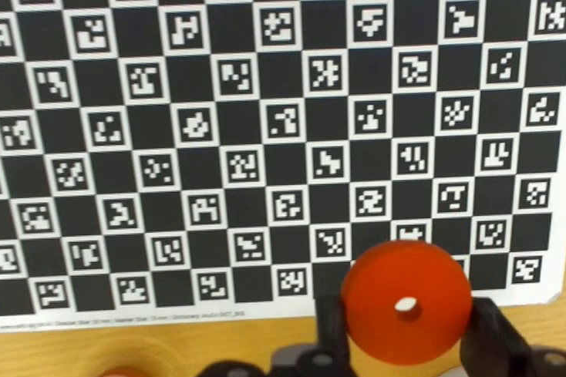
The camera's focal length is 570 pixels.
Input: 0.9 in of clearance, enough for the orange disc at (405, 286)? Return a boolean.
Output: False
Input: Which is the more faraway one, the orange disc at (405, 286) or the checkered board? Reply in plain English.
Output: The checkered board is deeper.
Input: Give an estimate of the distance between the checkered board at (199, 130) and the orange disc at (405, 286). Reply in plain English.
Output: It's about 5.6 in.
